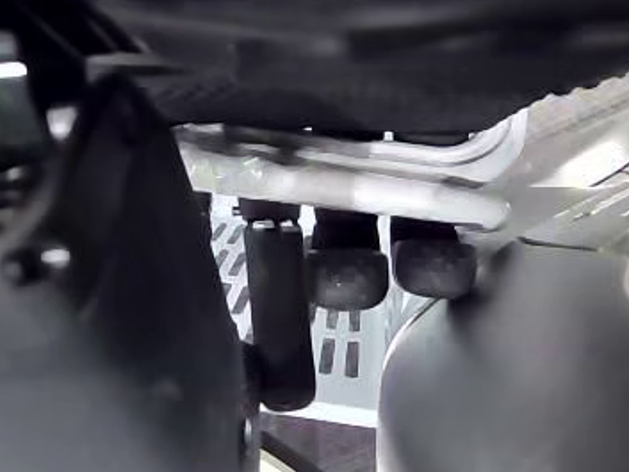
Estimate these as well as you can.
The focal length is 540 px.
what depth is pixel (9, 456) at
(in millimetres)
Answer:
Close to 63 mm.
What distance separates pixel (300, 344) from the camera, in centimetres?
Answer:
Roughly 12.0 cm from the viewpoint.
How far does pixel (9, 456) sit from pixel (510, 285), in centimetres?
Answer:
My estimate is 8.6 cm.
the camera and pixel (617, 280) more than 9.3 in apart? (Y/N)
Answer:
N
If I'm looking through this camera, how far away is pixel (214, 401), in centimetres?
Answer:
Around 7.6 cm.
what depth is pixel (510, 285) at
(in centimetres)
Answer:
I'd say 10.8 cm.
